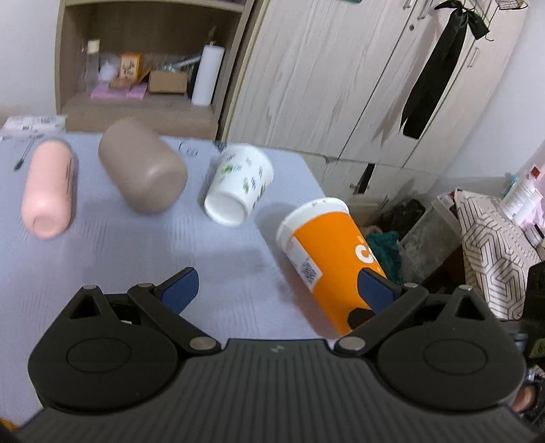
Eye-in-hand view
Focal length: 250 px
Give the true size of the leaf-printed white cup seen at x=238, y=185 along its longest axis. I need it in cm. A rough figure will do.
10 cm.
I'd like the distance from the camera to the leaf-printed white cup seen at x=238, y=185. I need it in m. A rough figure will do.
0.27 m.
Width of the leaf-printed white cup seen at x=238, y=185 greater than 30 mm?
Yes.
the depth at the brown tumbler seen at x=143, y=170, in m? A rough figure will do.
0.22 m.
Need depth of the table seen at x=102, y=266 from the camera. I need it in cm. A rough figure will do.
20 cm.
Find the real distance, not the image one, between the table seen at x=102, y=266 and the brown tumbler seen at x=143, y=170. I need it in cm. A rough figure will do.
10 cm.
